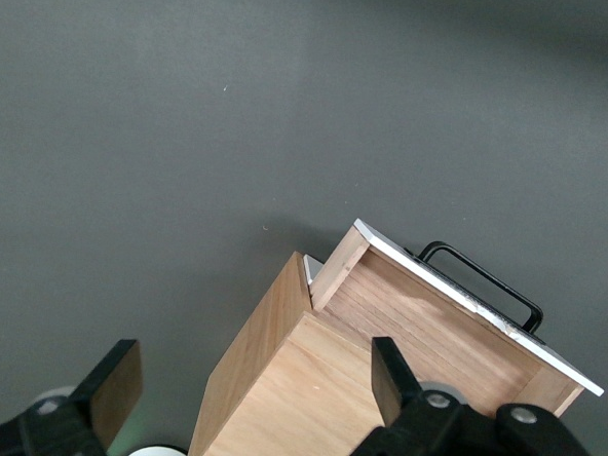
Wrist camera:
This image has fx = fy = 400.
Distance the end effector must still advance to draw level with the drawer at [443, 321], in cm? 31.4 cm
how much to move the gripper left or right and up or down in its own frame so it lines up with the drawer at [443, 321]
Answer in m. right: 0.206 m / down: 0.098 m
